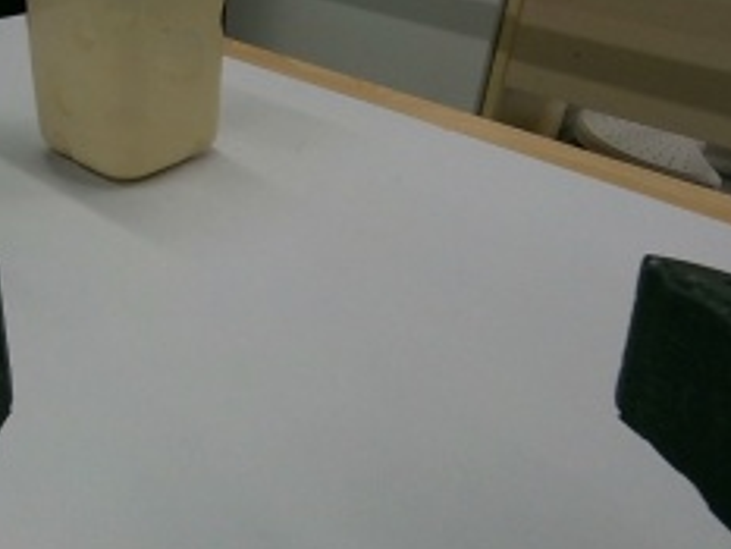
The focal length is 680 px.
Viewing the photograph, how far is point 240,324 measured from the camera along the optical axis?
0.859 feet

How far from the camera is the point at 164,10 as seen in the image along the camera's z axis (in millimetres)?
305

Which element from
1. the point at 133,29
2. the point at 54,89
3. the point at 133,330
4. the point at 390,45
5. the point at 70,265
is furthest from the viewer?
the point at 390,45

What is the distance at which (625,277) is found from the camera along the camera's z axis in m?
0.335

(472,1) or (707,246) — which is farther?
(472,1)

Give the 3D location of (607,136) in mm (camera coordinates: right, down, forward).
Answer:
(628, -369, 1915)

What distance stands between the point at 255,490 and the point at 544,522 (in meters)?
0.084

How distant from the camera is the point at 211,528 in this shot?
18.8cm

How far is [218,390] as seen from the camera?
231 millimetres

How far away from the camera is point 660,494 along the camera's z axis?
0.228 meters

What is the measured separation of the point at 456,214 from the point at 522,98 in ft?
4.672

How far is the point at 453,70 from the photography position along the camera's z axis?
156.4 centimetres

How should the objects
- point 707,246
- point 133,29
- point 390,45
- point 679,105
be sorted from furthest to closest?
point 390,45, point 679,105, point 707,246, point 133,29

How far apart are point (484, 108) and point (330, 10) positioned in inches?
17.42

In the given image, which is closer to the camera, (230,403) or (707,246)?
(230,403)

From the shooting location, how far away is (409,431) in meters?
0.231

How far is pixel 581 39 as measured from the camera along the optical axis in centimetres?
143.9

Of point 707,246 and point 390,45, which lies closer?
point 707,246

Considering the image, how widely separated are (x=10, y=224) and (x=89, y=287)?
0.213 feet

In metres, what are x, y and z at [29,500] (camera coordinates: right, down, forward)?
(-0.094, 0.064, 0.182)

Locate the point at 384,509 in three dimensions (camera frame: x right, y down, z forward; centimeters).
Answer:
(0.4, 6.8, 20.3)

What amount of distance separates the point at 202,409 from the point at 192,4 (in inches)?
7.97

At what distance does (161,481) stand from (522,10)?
4.809ft
